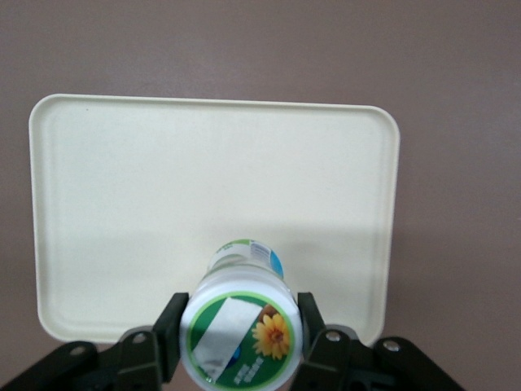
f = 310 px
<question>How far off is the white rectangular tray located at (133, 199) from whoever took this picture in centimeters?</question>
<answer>34.3</answer>
